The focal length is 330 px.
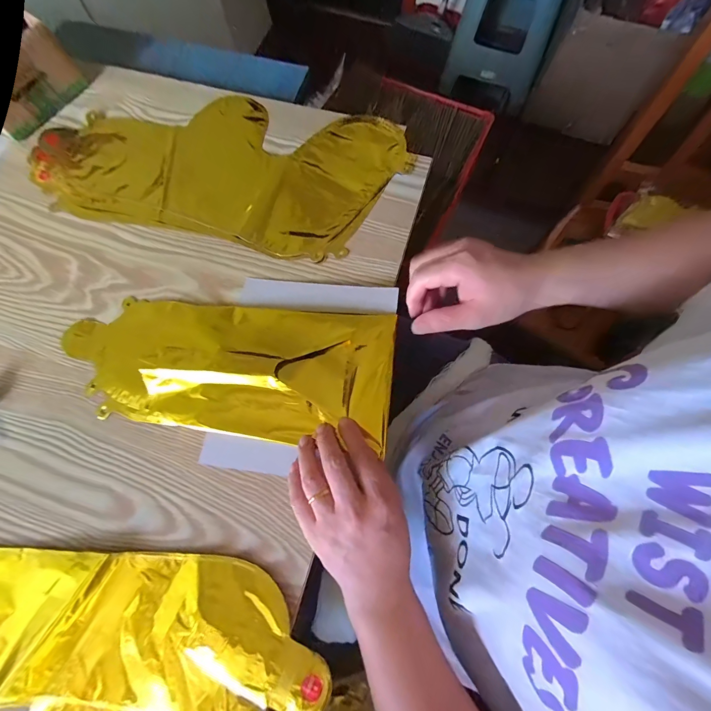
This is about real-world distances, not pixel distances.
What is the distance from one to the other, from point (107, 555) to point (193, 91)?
54.5 cm

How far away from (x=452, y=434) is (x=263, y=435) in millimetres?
196

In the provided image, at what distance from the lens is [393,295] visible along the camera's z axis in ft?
1.101

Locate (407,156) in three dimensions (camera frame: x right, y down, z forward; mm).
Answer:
(62, -239, 401)

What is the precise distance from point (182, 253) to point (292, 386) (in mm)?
203

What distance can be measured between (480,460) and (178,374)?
0.280 m

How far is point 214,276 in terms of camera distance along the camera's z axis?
0.363 meters

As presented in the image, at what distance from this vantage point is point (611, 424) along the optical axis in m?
0.188

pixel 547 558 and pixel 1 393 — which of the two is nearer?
pixel 547 558

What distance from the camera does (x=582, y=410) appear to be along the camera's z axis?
207 mm

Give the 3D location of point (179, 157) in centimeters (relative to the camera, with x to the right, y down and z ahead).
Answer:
(-21.5, -24.2, 40.6)

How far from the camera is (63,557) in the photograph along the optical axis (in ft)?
0.930

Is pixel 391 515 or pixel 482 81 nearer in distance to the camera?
pixel 391 515

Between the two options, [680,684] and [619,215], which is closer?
[680,684]

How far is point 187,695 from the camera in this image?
252 mm

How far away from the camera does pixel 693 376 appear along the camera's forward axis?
173mm

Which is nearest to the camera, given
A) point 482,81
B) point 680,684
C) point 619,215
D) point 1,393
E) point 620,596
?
point 680,684

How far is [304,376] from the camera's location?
1.055 feet

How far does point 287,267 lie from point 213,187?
0.467ft

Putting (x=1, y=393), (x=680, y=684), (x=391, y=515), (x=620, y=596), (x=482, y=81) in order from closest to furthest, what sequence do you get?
(x=680, y=684)
(x=620, y=596)
(x=391, y=515)
(x=1, y=393)
(x=482, y=81)

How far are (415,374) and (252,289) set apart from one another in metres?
0.295

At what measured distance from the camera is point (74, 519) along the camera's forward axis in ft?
0.972

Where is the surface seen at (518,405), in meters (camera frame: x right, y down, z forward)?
(0.153, 0.047, 0.313)
